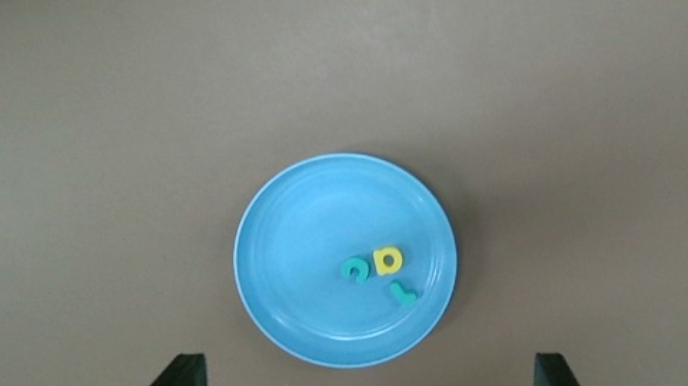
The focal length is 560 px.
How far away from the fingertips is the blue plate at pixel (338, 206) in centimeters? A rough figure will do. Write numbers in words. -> Thirty-four centimetres.
